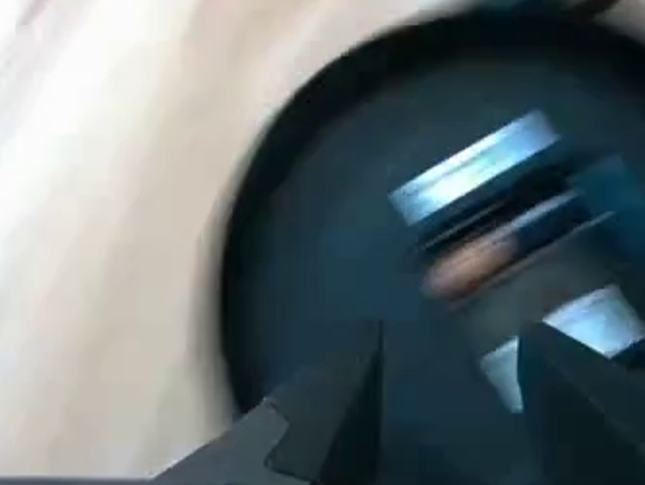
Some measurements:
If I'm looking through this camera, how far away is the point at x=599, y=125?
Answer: Seen from the camera, the point at x=599, y=125 lies at a depth of 23.5 cm.
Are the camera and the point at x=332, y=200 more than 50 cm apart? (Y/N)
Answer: N.
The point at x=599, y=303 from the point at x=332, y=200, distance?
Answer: distance from the point at x=599, y=303 to the point at x=332, y=200 is roughly 10.4 cm
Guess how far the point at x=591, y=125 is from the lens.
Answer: The range from the camera to the point at x=591, y=125 is 23.6 cm.
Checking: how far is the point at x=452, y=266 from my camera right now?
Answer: As far as I can tell, the point at x=452, y=266 is 22.2 cm from the camera.
